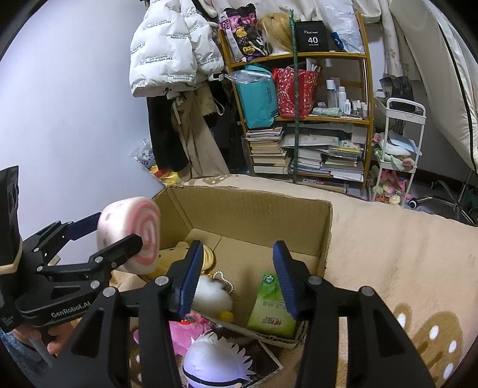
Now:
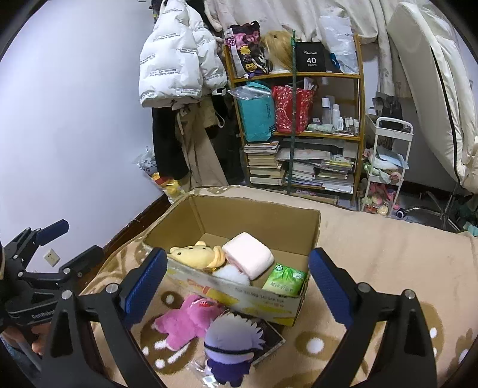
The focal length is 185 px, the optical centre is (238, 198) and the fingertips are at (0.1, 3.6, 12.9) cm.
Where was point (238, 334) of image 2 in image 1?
[220, 363]
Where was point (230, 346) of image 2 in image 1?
[211, 378]
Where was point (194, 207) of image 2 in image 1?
[174, 199]
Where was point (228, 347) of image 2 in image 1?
[208, 378]
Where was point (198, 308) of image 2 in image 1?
[176, 325]
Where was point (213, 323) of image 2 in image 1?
[193, 344]
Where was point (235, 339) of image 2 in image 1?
[217, 369]
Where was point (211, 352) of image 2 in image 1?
[190, 379]
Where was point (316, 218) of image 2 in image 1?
[326, 211]
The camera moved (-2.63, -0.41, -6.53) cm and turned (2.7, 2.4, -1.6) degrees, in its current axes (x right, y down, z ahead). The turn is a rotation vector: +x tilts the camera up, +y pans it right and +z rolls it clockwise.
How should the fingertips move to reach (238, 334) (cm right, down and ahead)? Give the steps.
In image 1: (220, 363)
Lens distortion: too large to triangulate
Depth ≈ 17.6 cm
Right of the camera ≈ 0.0 cm
Down from the camera ≈ 16.2 cm
Offset = (right, down, depth) - fingertips = (0.0, 16.2, 17.6) - (0.1, 3.6, 12.9) = (-0.1, 12.6, 4.7) cm
Would closing now pinch that exact spot? no
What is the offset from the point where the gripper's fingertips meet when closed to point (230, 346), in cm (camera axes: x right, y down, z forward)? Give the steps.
In image 1: (211, 378)
Lens distortion: too large to triangulate
Depth ≈ 16.3 cm
Right of the camera ≈ -0.9 cm
Down from the camera ≈ 17.3 cm
Offset = (right, down, depth) - fingertips = (-0.9, 17.3, 16.3) - (0.1, 3.6, 12.9) = (-1.0, 13.7, 3.4) cm
Would closing now pinch that exact spot? no
